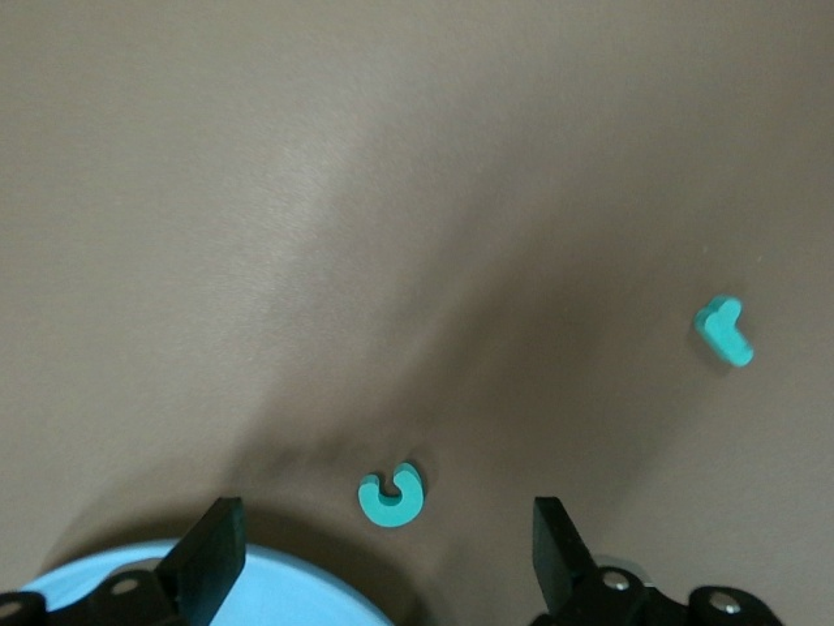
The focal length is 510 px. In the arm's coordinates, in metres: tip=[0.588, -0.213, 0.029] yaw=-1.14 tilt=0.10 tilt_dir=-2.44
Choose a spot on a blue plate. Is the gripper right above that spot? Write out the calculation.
Blue plate: pixel (282, 601)
Spot straight below the gripper: (392, 459)
Gap right in the picture ≈ -0.045 m
Gap up in the picture ≈ -0.054 m
Picture right, in the arm's axes = (cos(yaw), sin(yaw)) = (cos(-1.14), sin(-1.14)) = (0.418, -0.909)
Picture up, in the arm's axes = (-sin(yaw), cos(yaw)) = (0.909, 0.418)
Move = gap right · picture right + gap up · picture up = -0.045 · (0.418, -0.909) + (-0.054) · (0.909, 0.418) = (-0.068, 0.018) m
New position = tip + move = (0.588, -0.213) + (-0.068, 0.018) = (0.520, -0.195) m
Length of the move = √((-0.068)² + 0.018²) = 0.070 m
Lined up (within 0.02 m)? 0.070 ≥ 0.02, so no
